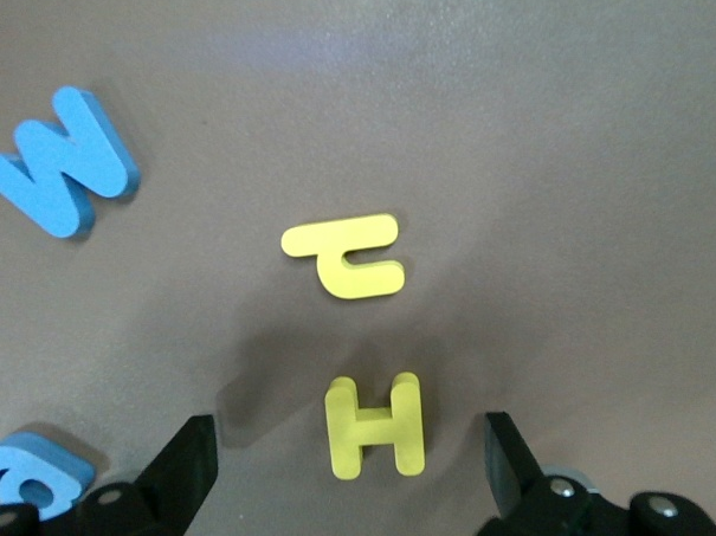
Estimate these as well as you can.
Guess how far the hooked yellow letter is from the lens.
Approx. 134 mm
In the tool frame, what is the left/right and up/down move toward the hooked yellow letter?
Left 4 mm, then up 61 mm
